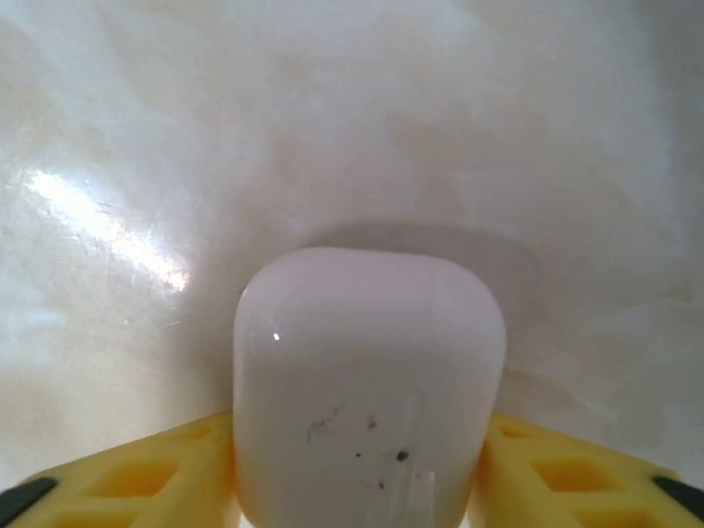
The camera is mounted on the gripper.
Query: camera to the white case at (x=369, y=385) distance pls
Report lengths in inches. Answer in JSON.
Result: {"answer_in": 2.6}
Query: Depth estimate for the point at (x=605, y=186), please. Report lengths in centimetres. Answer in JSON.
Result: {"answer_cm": 7.5}
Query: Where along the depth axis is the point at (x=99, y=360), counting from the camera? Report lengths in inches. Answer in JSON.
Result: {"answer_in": 3.4}
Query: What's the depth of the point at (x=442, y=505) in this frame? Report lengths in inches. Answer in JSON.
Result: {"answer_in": 2.9}
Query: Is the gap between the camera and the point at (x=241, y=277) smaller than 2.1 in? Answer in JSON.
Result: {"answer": false}
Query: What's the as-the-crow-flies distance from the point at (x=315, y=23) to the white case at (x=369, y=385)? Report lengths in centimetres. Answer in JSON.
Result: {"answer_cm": 5.7}
